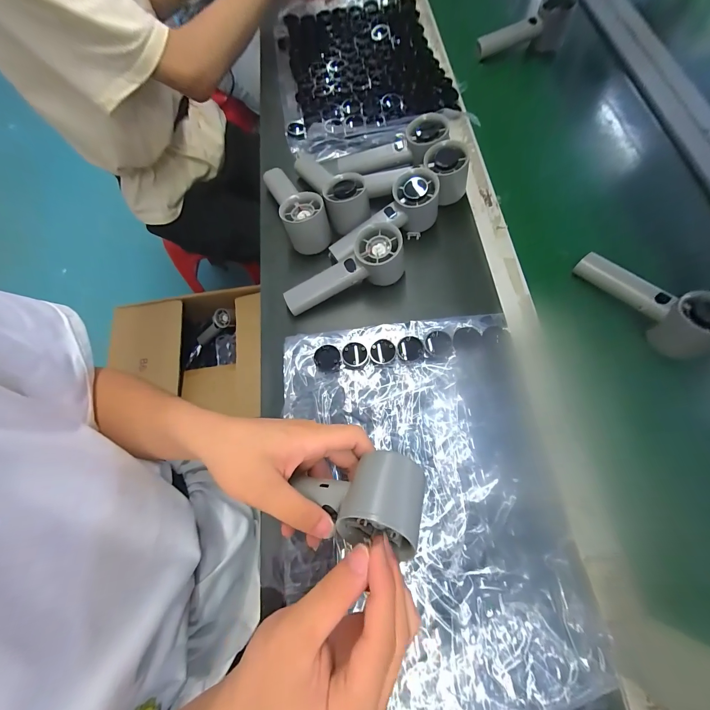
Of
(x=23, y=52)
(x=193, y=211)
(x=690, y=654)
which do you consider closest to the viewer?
(x=690, y=654)

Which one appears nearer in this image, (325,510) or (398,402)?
(325,510)

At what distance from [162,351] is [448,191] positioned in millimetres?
913

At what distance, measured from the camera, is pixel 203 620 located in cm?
34.4

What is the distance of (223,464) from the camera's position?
0.756 ft

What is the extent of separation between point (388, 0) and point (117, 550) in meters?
0.979

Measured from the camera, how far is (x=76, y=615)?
0.658ft

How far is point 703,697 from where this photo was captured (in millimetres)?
191

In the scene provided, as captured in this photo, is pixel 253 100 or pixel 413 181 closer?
pixel 413 181

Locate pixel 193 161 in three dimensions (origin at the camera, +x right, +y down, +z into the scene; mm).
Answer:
(-361, -434, 686)

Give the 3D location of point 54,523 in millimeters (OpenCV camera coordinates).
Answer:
(-197, 110, 201)

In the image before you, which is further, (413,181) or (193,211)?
(193,211)

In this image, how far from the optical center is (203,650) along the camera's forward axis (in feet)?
1.157

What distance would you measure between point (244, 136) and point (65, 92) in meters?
0.403

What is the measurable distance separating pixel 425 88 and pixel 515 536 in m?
0.661

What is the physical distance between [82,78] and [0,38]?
0.306 feet

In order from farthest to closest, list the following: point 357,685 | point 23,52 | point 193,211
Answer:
point 193,211 → point 23,52 → point 357,685

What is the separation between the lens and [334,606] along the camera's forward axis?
182mm

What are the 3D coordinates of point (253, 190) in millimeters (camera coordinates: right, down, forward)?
(-246, -402, 748)

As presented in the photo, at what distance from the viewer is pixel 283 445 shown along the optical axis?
23.0cm

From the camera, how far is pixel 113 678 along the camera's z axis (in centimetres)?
21.0

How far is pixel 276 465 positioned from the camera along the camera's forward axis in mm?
230

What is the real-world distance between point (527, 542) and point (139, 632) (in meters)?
0.334
